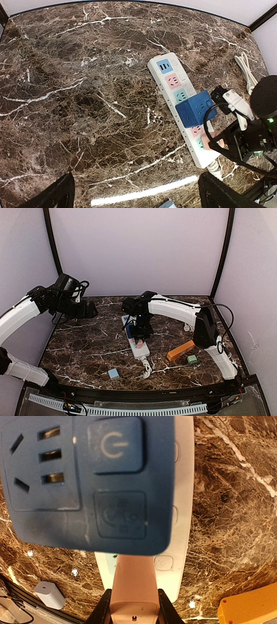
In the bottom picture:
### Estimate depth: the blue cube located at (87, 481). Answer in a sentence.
It's roughly 3 centimeters from the lens.

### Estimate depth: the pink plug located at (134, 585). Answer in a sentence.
It's roughly 8 centimeters from the lens.

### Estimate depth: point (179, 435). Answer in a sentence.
It's roughly 7 centimeters from the lens.

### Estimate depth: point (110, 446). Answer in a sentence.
It's roughly 3 centimeters from the lens.

